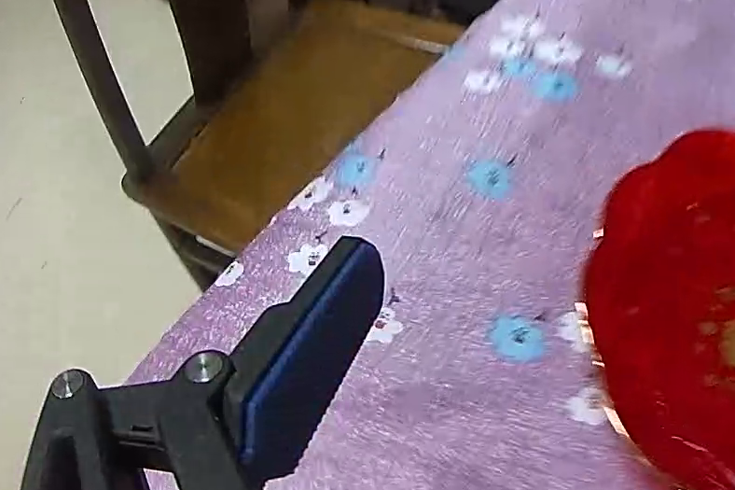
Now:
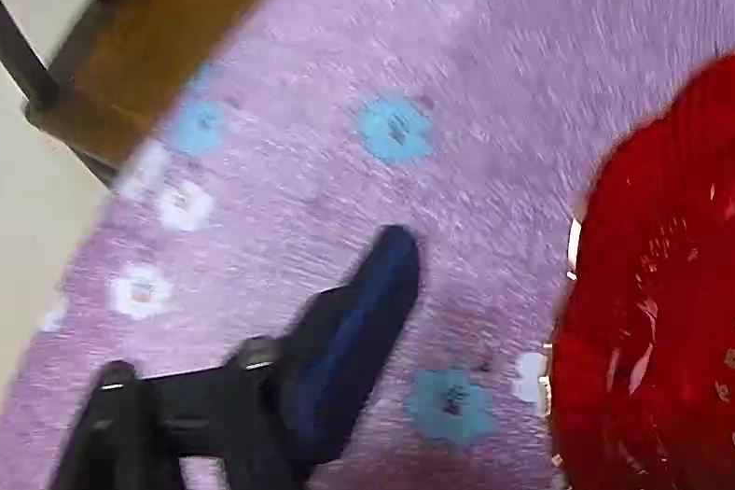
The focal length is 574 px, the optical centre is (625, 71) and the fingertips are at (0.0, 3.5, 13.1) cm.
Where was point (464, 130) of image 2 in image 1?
[534, 180]
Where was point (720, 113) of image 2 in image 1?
[687, 169]
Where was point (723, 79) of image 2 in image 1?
[687, 147]
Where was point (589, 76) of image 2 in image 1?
[615, 153]
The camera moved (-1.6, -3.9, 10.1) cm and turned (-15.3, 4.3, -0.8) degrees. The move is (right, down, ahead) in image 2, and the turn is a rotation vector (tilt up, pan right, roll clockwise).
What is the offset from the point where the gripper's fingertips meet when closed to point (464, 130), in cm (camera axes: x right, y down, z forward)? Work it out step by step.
In image 1: (534, 180)
Lens distortion: small
With the camera's turn undone = (534, 180) rotated by (15.3, -4.3, 0.8) degrees = (490, 24)
Parallax in y = 24 - 130 = -106 px
Pixels from centre = 24 - 71 = -47 px
Depth = (focal length × move down - pixels from centre × move ahead) / parallax = (574 × (-3.9) - (-47) × 10.1) / (-106) = (-2238.6 - (-474.7)) / (-106) = -1763.9 / (-106) = 16.6 cm
Right of the camera = (x - centre x) × depth / focal length = (464 - 625) × 16.6 / 574 = -4.7 cm
Down from the camera = (y - centre y) × depth / focal length = (130 - 71) × 16.6 / 574 = 1.7 cm
Offset = (right, down, depth) - fingertips = (-4.7, 1.7, 16.6) - (0.0, 3.5, 13.1) = (-4.7, -1.8, 3.5) cm
Between the fingers? no
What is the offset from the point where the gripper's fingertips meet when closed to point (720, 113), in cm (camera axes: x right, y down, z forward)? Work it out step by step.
In image 1: (687, 169)
Lens distortion: small
With the camera's turn undone = (687, 169) rotated by (15.3, -4.3, 0.8) degrees = (643, 15)
Parallax in y = 15 - 113 = -98 px
Pixels from centre = 15 - 71 = -56 px
Depth = (focal length × move down - pixels from centre × move ahead) / parallax = (574 × (-3.9) - (-56) × 10.1) / (-98) = (-2238.6 - (-565.6)) / (-98) = -1673 / (-98) = 17.1 cm
Right of the camera = (x - centre x) × depth / focal length = (720 - 625) × 17.1 / 574 = 2.8 cm
Down from the camera = (y - centre y) × depth / focal length = (113 - 71) × 17.1 / 574 = 1.3 cm
Offset = (right, down, depth) - fingertips = (2.8, 1.3, 17.1) - (0.0, 3.5, 13.1) = (2.8, -2.2, 4.0) cm
Between the fingers? no
